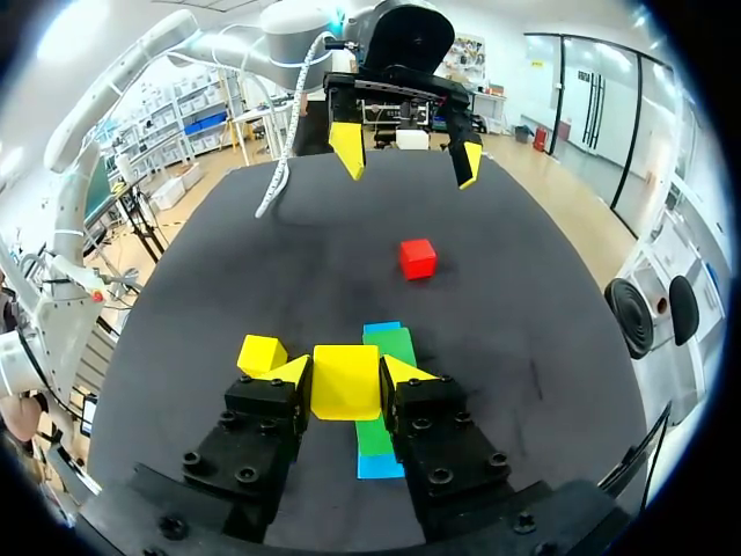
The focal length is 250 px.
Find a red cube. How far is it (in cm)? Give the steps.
Location: (418, 254)
Edge pixels: (416, 240), (420, 277)
Size in pixels = √((420 − 416)² + (277 − 240)²) = 37 px
Physical size ≈ 3.9 cm
Distance from the camera = focal length × physical size ÷ size in pixels = 250 × 3.9 ÷ 37 = 26.4 cm
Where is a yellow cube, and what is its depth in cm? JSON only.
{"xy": [345, 385], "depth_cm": 9.6}
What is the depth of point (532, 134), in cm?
309.1
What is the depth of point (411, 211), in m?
0.34
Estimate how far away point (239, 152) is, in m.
3.20
